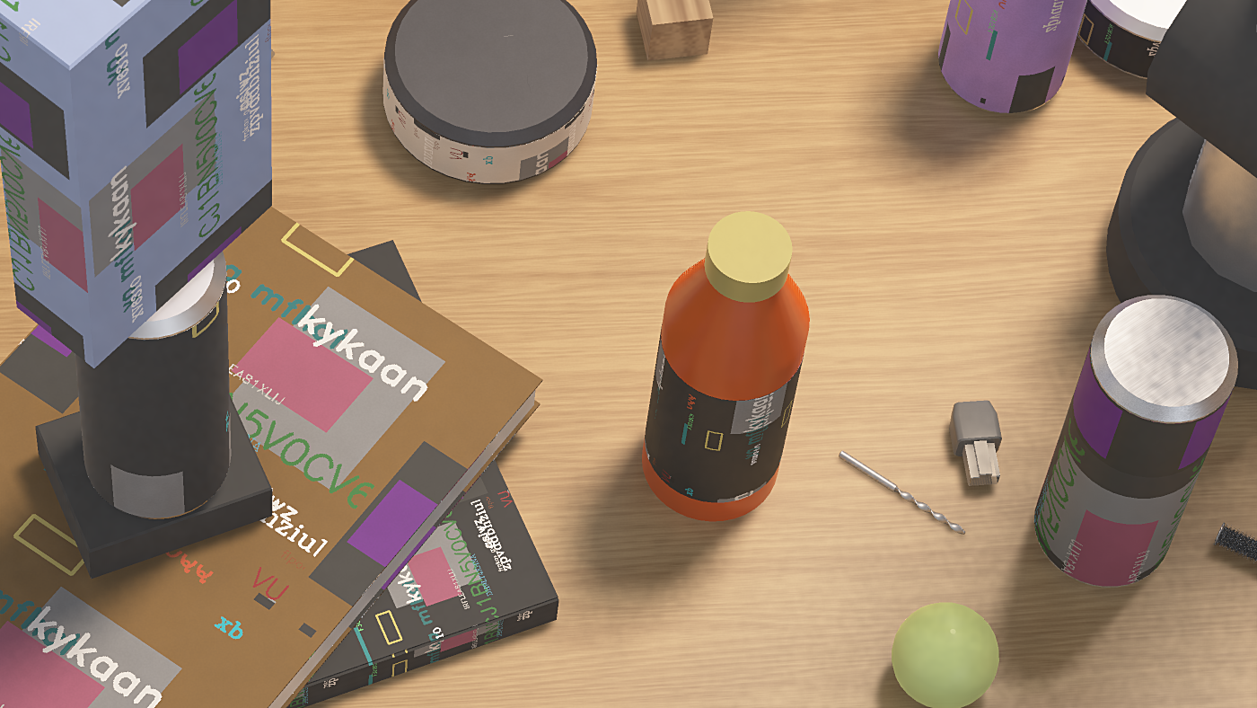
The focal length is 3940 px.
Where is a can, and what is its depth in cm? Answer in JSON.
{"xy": [162, 405], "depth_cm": 135.3}
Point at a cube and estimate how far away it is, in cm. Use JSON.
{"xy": [674, 27], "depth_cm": 160.0}
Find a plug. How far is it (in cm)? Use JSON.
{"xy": [977, 440], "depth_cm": 152.1}
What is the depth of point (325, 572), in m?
1.444
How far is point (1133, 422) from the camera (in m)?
1.399
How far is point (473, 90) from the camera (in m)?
1.560
